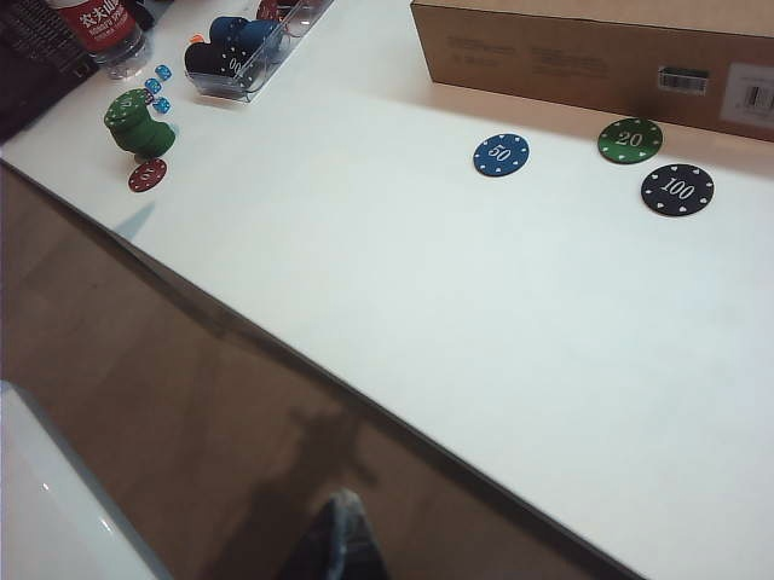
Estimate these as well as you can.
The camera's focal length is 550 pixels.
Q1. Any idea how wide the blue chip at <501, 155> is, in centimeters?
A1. 3.9 centimeters wide.

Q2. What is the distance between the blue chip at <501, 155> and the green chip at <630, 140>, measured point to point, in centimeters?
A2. Best guess: 8.3 centimeters.

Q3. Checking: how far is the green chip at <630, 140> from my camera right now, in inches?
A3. It's about 14.0 inches away.

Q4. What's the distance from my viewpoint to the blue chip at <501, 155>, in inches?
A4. The depth is 15.1 inches.

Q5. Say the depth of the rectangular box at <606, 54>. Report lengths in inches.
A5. 13.5 inches or so.

